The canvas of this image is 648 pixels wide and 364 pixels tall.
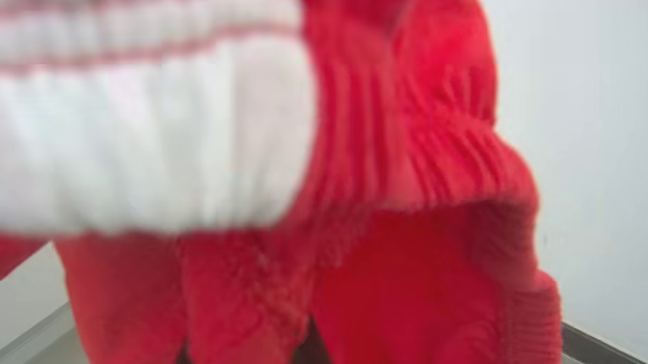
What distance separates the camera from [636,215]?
1.511 ft

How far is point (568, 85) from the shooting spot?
0.454 metres

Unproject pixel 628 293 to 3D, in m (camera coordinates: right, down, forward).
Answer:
(0.353, 0.130, 0.500)

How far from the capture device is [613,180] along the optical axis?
0.462m

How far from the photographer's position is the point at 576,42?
43.4 centimetres

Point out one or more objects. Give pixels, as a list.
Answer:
- shorts (110, 113)

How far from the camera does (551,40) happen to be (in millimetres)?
449

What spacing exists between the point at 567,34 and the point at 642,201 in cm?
18.6

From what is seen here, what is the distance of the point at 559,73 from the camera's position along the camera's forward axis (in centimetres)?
45.5

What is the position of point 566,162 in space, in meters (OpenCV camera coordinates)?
(0.263, -0.019, 0.488)

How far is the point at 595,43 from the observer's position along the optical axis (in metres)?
0.424

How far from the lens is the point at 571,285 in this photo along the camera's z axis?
545 millimetres
